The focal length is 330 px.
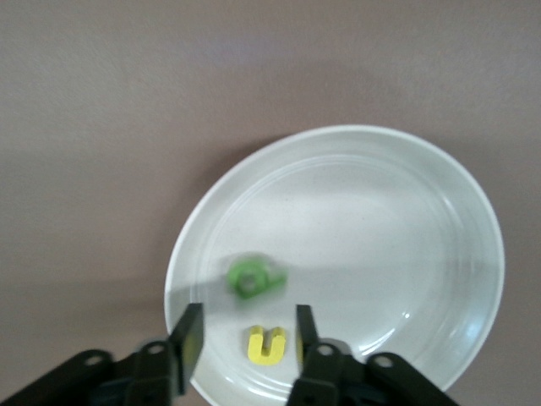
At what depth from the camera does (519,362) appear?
24.2cm

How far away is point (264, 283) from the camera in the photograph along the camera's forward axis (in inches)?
7.95

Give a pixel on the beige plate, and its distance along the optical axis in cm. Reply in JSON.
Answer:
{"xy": [439, 212], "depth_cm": 19.7}

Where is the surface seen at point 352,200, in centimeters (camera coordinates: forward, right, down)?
(19.6, 4.8, -0.2)

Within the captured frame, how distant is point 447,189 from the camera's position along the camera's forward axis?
188 millimetres

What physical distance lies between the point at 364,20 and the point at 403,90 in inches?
1.72

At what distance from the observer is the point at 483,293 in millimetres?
202

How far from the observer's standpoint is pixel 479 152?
0.200 m

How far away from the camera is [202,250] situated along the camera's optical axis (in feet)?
0.604

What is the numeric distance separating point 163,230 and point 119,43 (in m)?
0.103

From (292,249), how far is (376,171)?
2.68 inches

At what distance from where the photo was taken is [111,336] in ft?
0.675

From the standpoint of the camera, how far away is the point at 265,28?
173 millimetres

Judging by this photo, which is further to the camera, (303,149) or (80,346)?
(80,346)

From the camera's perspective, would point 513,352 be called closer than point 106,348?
No

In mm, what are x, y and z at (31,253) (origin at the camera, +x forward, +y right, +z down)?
(188, -140, 28)

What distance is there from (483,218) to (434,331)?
8.3cm

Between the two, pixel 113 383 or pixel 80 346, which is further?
pixel 80 346
